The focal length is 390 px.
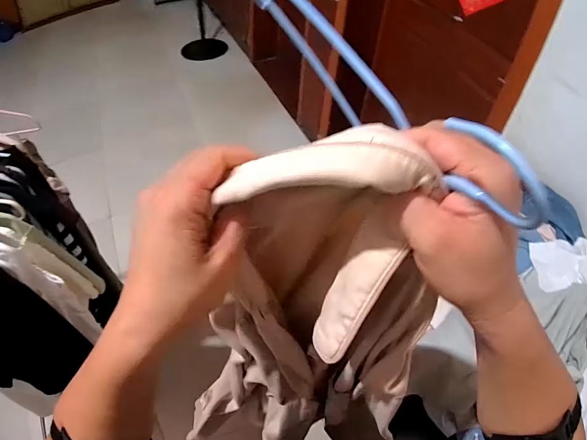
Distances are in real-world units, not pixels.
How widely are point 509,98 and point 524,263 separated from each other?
47.7 centimetres

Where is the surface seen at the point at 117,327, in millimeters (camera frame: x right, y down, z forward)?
(-107, 64, 210)

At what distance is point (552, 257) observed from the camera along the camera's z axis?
716 millimetres

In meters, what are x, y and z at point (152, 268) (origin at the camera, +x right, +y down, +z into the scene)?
(-0.077, 0.026, 0.198)

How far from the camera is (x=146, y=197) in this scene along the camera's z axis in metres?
0.21

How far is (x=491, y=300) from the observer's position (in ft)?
0.60

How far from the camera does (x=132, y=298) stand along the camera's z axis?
0.678 feet

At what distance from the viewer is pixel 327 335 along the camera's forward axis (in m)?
0.24

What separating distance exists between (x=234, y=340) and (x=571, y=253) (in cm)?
78.3

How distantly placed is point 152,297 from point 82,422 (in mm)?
136

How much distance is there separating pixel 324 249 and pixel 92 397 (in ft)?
0.68

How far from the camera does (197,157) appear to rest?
211mm

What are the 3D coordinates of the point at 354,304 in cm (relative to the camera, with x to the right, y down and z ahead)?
(3.6, 4.9, 22.0)

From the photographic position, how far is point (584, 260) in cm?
69.3

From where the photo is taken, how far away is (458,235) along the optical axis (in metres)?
0.18

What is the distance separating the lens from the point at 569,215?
0.75m
